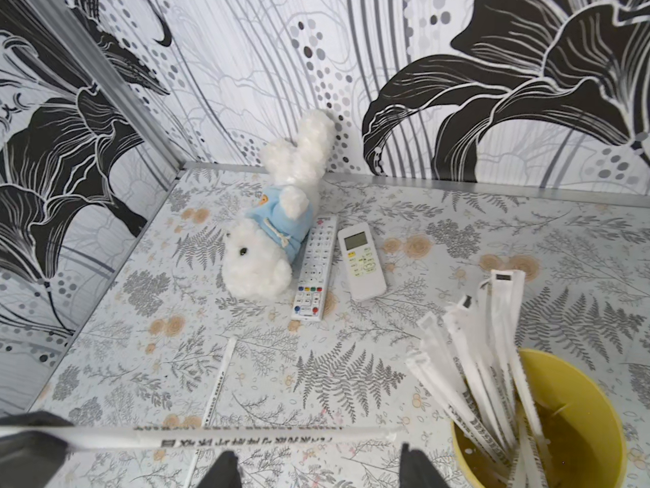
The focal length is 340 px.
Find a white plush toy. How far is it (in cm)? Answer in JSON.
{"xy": [262, 238], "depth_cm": 52.2}
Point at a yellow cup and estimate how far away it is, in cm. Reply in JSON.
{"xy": [588, 448], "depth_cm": 28.7}
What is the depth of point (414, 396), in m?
0.438
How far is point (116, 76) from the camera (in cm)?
71.0
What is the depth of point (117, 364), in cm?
61.5
